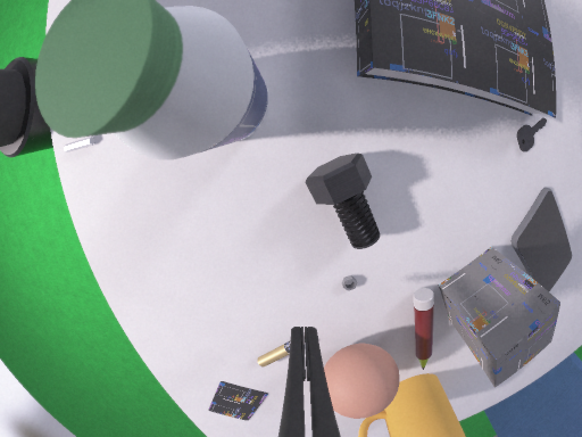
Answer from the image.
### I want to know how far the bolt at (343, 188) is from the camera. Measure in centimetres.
12.7 cm

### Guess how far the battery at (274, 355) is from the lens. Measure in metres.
0.198 m

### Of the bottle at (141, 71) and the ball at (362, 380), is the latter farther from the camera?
yes

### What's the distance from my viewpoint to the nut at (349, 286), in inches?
7.2 in

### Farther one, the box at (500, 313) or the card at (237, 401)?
the card

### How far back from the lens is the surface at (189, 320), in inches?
7.7 in

